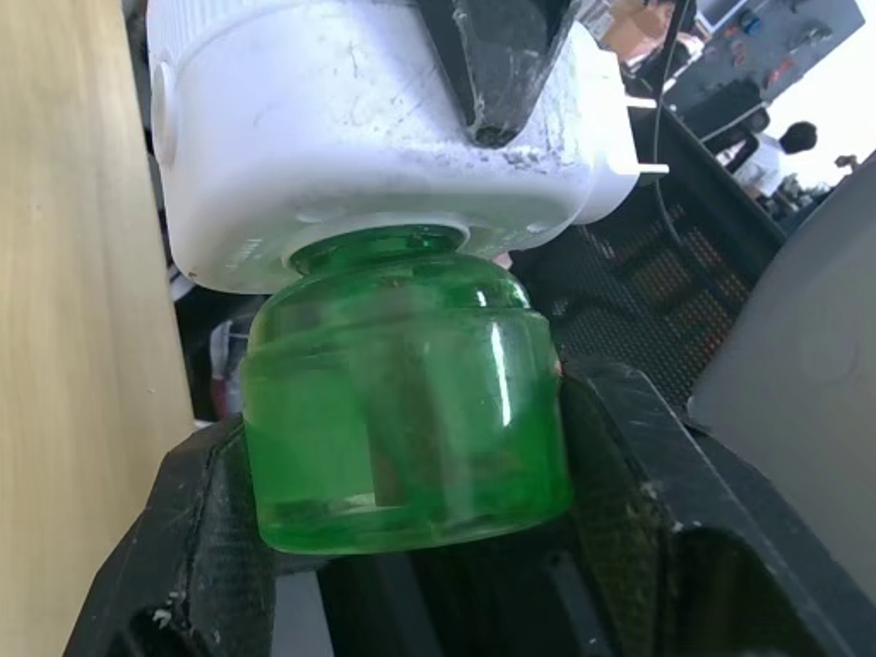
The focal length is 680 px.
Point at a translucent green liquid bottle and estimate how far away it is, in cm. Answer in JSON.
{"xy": [401, 370], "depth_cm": 7.7}
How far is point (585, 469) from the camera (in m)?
0.081
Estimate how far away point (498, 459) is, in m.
0.078
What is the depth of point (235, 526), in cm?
8.2
